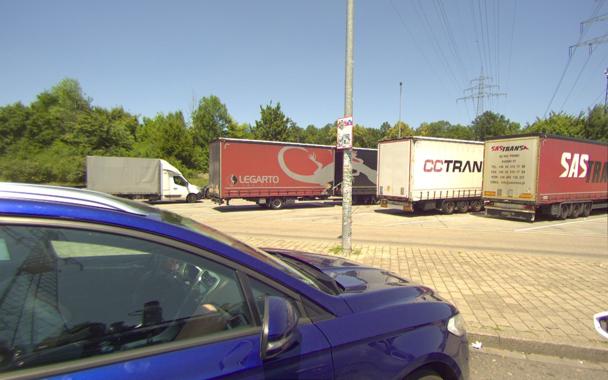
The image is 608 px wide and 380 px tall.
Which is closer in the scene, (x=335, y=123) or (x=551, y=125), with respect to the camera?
(x=335, y=123)

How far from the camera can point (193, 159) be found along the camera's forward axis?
40.7m

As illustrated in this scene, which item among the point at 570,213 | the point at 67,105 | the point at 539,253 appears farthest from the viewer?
the point at 67,105

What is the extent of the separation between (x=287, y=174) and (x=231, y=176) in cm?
359

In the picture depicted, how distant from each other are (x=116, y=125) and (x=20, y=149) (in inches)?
387

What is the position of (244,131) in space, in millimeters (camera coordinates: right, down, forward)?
(-8857, -8268, 44478)

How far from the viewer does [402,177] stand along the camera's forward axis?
639 inches

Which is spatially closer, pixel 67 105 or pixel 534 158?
pixel 534 158

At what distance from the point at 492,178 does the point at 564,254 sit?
10323 millimetres

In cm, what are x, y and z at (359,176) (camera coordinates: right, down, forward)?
(386, -107, 2247)

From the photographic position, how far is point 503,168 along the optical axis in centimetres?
1534

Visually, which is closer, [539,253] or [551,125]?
[539,253]

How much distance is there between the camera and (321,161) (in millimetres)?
20721

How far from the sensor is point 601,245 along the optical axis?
8.61m

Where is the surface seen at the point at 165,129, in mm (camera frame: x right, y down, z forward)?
(-16787, -7177, 37246)

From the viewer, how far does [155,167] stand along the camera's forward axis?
72.5 ft

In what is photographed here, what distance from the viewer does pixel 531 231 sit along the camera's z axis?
11646 millimetres

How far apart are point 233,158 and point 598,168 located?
2086 centimetres

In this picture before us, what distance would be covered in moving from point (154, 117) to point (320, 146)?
33.0 metres

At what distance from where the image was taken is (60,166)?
2837cm

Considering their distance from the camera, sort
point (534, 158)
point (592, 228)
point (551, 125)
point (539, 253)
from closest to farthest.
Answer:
point (539, 253) → point (592, 228) → point (534, 158) → point (551, 125)

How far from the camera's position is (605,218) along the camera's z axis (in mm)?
15440

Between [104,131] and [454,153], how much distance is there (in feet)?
125
